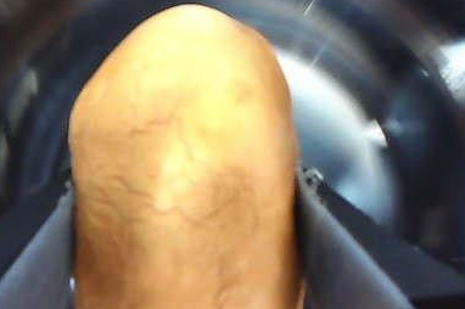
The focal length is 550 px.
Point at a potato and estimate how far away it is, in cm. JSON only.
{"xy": [184, 139], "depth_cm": 10.6}
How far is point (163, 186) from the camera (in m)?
0.103
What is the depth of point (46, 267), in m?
0.100
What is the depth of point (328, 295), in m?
0.106
